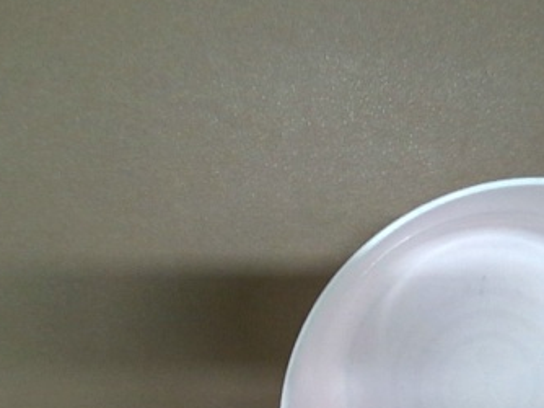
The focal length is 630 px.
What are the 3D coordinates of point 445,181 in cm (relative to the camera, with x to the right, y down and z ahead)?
(5.2, -0.6, 18.6)

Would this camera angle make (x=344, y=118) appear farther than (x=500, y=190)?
Yes

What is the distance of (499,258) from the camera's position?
180 mm

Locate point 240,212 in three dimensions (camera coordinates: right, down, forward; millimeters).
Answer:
(-9, 3, 191)

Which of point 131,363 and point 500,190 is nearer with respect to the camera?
point 500,190

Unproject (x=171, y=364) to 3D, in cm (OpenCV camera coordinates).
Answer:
(-3.1, 4.9, 19.2)

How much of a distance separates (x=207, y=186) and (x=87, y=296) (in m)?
0.050

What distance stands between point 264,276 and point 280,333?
0.059 ft

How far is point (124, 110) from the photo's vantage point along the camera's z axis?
19.4cm

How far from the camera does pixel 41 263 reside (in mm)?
195

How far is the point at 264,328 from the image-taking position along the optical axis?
0.190 m

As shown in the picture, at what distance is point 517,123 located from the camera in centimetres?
18.5

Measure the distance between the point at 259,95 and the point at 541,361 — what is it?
116 millimetres

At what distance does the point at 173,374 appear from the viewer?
19.1 cm

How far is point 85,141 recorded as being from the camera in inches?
7.68

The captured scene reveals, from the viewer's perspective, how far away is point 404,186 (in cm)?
18.7

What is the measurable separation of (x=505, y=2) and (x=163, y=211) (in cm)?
11.7

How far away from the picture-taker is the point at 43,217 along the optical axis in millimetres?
196

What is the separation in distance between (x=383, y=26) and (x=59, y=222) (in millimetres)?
112

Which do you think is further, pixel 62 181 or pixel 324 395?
pixel 62 181
